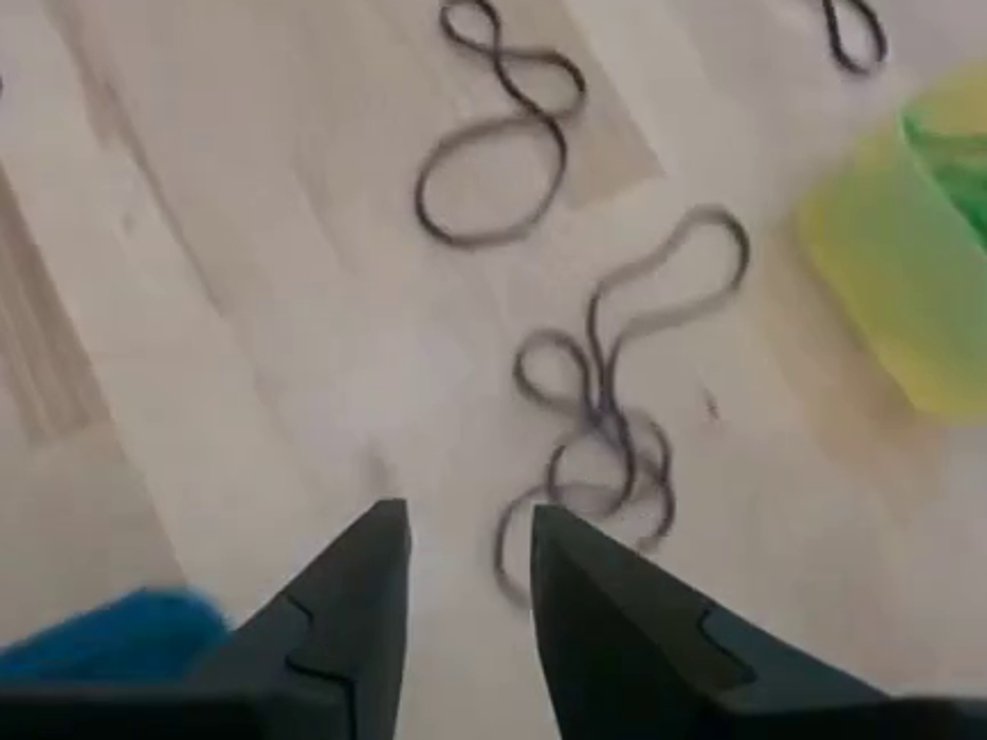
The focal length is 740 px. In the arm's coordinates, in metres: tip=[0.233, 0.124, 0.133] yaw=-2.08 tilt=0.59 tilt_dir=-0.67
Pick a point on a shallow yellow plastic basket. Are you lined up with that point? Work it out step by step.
Shallow yellow plastic basket: at (947, 320)
Spot straight below the gripper: (395, 554)
Gap right in the image: about 0.196 m
Gap up in the image: about 0.081 m
Image right, in the arm's axes = (cos(yaw), sin(yaw)) = (cos(-2.08), sin(-2.08)) = (-0.487, -0.873)
Image up, in the arm's axes = (-sin(yaw), cos(yaw)) = (0.873, -0.487)
Move = gap right * image right + gap up * image up = 0.196 * (-0.487, -0.873) + 0.081 * (0.873, -0.487) = (-0.025, -0.211) m
New position = tip + move = (0.233, 0.124) + (-0.025, -0.211) = (0.208, -0.087) m
Distance to move = sqrt((-0.025)^2 + (-0.211)^2) = 0.212 m
Lined up (within 0.02 m)? 0.212 >= 0.02, so no
